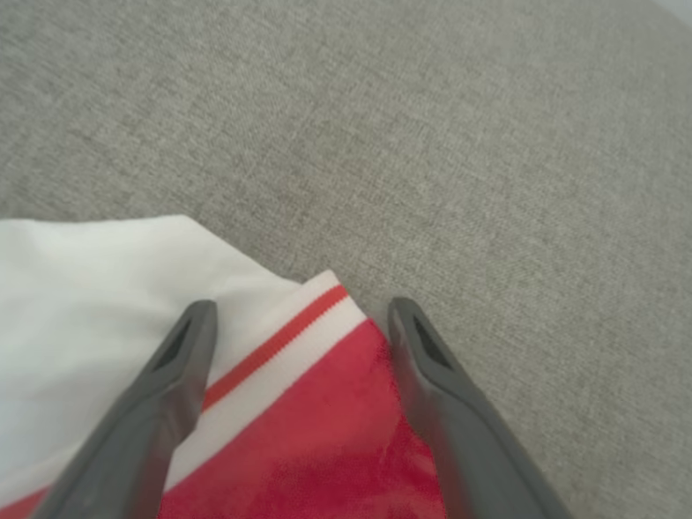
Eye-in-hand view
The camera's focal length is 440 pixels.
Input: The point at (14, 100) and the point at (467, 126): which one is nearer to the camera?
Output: The point at (14, 100)
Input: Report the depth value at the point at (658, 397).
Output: 4.8 in
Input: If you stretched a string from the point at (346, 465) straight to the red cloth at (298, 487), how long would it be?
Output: 0.5 in
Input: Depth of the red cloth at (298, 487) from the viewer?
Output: 3.7 in
